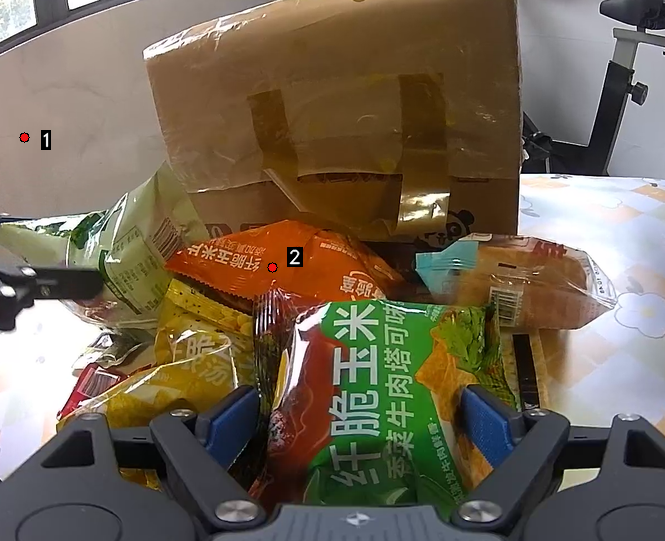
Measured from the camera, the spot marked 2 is 8.5 in away.
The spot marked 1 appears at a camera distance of 37.3 in.
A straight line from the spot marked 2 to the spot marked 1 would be 48.4 in long.
